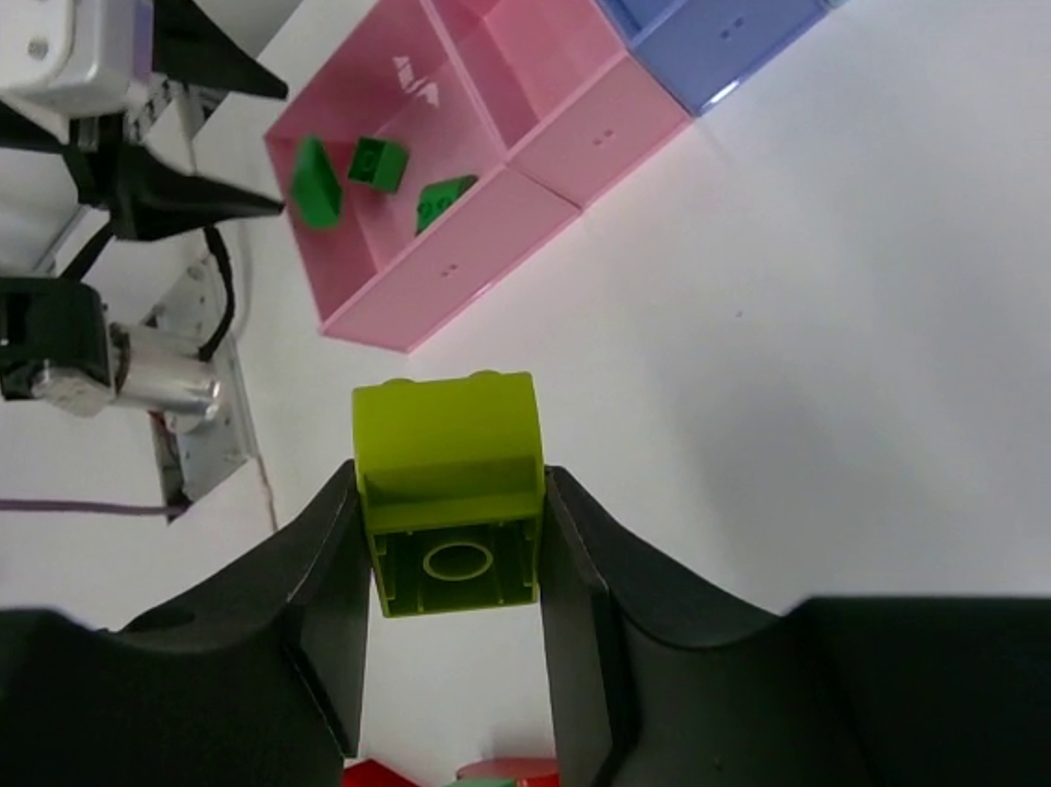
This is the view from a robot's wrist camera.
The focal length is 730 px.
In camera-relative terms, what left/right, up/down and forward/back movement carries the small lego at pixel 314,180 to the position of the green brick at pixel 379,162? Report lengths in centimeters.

3.7 cm right, 1.9 cm up, 2.6 cm forward

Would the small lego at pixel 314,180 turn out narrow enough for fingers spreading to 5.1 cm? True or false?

true

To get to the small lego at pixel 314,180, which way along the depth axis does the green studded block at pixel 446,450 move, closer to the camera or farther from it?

farther

